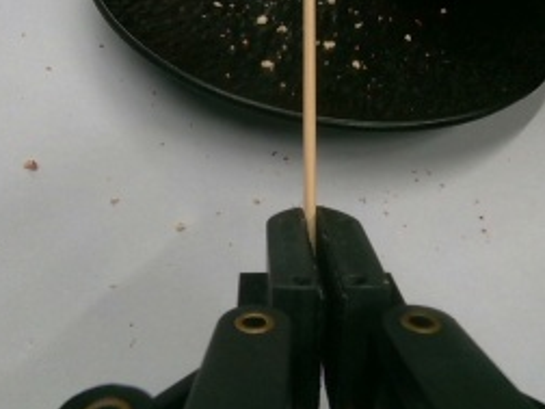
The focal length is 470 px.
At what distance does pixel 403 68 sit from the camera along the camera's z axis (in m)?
0.188

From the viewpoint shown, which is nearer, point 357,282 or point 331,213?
point 357,282

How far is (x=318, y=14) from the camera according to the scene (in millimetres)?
206

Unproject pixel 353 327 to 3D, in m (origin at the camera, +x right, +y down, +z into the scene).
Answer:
(0.013, 0.020, 0.075)

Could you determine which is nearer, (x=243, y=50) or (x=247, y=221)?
(x=247, y=221)

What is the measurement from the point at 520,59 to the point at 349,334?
0.526 ft

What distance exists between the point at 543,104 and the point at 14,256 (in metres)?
0.212

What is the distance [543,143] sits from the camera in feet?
0.624

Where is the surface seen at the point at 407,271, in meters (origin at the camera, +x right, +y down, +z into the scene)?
(0.043, 0.022, 0.151)

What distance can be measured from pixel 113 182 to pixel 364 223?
86 millimetres

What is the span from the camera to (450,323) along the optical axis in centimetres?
7.0

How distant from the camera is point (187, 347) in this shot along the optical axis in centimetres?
13.0

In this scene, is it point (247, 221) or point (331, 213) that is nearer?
point (331, 213)

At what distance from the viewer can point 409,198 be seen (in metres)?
0.168

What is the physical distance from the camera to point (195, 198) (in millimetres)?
157

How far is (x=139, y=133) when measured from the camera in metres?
0.170

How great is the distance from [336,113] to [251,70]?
0.037 metres

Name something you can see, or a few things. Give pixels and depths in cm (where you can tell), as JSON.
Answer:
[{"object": "thin wooden skewer", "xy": [310, 91]}, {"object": "round black plate", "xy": [472, 81], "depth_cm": 18.0}]
